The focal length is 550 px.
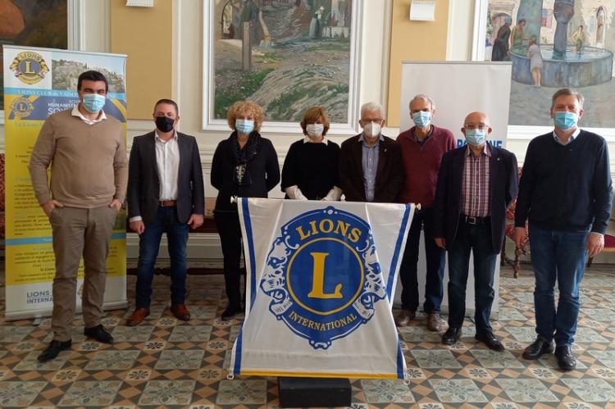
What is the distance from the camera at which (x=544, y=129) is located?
598 cm

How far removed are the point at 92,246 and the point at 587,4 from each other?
18.0 feet

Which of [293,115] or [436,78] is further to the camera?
[293,115]

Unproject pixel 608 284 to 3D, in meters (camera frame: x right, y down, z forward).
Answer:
(2.98, 0.79, 5.49)

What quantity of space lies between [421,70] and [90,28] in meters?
3.30

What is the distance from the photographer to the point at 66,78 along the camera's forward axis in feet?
12.8

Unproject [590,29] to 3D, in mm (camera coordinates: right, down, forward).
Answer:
(3017, -1869, 5902)

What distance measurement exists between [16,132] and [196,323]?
5.97ft

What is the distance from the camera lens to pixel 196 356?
11.2 ft

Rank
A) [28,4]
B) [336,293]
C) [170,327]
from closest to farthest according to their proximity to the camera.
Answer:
[336,293] < [170,327] < [28,4]

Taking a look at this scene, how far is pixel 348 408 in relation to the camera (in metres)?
2.79

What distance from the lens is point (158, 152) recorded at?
151 inches

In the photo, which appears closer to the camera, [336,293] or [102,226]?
[336,293]

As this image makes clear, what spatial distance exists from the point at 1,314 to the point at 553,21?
230 inches

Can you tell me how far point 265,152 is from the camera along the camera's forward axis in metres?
3.91

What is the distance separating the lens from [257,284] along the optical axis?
2.79 metres

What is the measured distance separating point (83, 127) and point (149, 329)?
57.0 inches

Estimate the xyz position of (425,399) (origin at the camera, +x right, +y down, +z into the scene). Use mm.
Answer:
(620, 1029, 2922)

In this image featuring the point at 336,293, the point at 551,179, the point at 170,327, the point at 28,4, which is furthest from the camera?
the point at 28,4

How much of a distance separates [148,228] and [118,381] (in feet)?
3.82

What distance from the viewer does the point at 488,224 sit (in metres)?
3.55

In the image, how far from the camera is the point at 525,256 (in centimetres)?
617

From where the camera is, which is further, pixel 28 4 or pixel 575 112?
pixel 28 4
